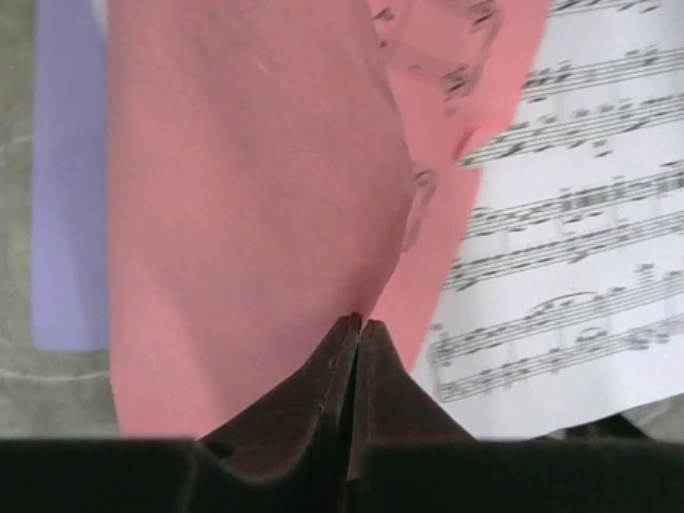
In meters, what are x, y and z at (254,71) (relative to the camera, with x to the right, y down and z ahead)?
(-0.023, -0.049, 0.169)

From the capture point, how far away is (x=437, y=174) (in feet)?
0.644

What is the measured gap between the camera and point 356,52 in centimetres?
17.5

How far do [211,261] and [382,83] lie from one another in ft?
0.228

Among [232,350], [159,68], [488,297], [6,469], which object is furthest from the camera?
[488,297]

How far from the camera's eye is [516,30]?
0.644 ft

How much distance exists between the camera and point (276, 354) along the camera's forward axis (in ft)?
0.606

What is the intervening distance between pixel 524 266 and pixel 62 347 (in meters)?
0.150

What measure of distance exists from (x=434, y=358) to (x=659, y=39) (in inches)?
5.32

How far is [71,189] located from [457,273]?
0.391ft

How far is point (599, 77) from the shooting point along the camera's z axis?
0.211 meters

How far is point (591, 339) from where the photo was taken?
228 mm

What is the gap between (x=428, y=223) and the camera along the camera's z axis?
0.652 feet

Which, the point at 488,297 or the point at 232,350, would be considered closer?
the point at 232,350

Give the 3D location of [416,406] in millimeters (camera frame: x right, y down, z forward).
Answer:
(11, 21, 90)

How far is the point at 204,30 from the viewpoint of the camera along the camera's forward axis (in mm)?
164

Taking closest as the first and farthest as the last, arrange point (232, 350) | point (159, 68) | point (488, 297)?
point (159, 68)
point (232, 350)
point (488, 297)

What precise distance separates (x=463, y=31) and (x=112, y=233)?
117mm

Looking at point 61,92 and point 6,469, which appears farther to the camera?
point 61,92

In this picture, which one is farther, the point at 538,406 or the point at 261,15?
the point at 538,406

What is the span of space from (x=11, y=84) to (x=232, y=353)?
9.1 cm

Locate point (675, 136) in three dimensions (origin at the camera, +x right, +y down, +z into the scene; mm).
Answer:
(121, -43, 223)

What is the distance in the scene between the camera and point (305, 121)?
0.577ft
